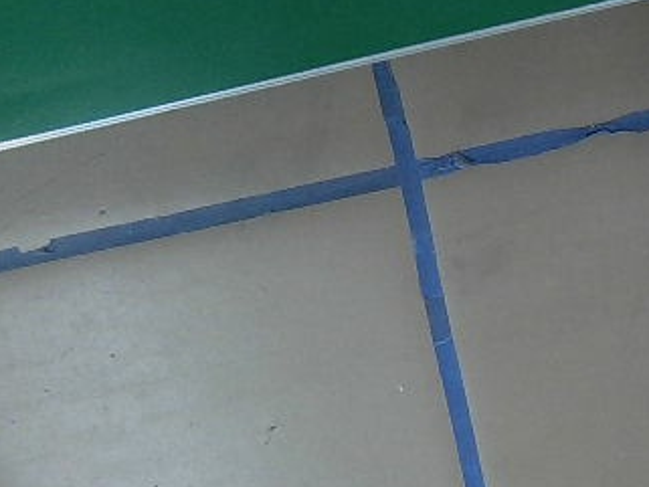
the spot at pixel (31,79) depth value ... 39.3 cm.
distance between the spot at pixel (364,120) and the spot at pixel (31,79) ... 14.6 cm.
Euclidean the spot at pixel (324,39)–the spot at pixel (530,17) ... 8.1 cm.
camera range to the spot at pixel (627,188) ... 44.5 cm.
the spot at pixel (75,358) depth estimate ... 48.0 cm.
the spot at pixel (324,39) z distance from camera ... 37.8 cm.
